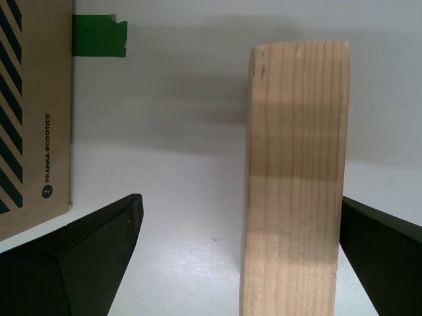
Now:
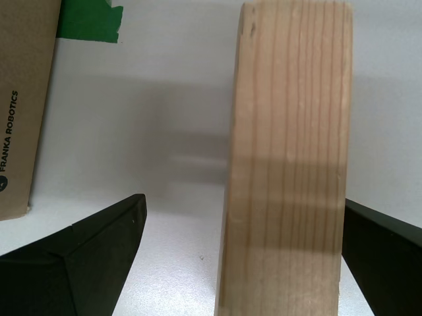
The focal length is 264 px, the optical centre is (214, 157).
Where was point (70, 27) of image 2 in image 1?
[83, 46]
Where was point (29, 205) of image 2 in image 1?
[70, 204]
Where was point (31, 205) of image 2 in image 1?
[72, 203]
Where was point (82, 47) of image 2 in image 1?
[95, 64]
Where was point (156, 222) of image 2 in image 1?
[174, 211]
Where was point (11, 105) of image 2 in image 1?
[46, 127]
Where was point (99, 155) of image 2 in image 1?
[122, 158]
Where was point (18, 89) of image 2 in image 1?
[49, 112]
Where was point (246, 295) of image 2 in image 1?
moved
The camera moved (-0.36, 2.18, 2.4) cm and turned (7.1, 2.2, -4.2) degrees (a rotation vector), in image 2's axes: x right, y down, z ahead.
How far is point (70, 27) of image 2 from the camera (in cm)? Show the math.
Match in image 1: (83, 46)
Lens distortion: small
Corrected for the turn = (83, 46) rotated by (-7.1, -2.2, 4.2) degrees = (84, 72)
Parallax in y = 72 - 27 = 45 px
Pixels from centre = 72 - 157 = -85 px
Depth = (focal length * move down - pixels from centre * move ahead) / parallax = (264 * 2.18 - (-85) * 2.4) / 45 = (575.52 - (-204)) / 45 = 779.52 / 45 = 17.3 cm
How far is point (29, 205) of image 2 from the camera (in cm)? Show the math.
Match in image 1: (70, 204)
Lens distortion: small
Corrected for the turn = (70, 204) rotated by (-7.1, -2.2, 4.2) degrees = (48, 228)
Parallax in y = 228 - 205 = 23 px
Pixels from centre = 228 - 157 = 71 px
Depth = (focal length * move down - pixels from centre * move ahead) / parallax = (264 * 2.18 - 71 * 2.4) / 23 = (575.52 - 170.4) / 23 = 405.12 / 23 = 17.6 cm
